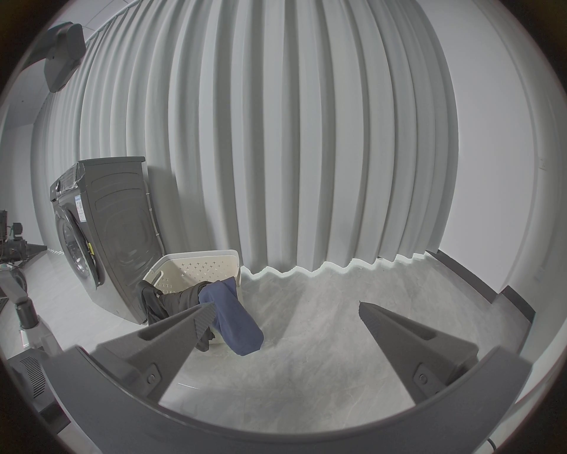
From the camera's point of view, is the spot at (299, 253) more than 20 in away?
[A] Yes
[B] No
A
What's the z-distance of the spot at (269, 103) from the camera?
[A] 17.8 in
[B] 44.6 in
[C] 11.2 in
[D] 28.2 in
D
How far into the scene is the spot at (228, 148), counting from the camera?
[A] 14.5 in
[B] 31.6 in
B
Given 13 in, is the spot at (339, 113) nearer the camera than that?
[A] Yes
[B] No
B
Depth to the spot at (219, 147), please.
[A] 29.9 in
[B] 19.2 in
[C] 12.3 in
A
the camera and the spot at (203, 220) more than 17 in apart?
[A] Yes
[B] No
A
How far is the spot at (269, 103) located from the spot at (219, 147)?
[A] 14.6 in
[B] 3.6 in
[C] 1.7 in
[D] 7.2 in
A
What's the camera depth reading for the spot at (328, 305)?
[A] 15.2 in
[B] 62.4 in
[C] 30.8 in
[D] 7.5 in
C
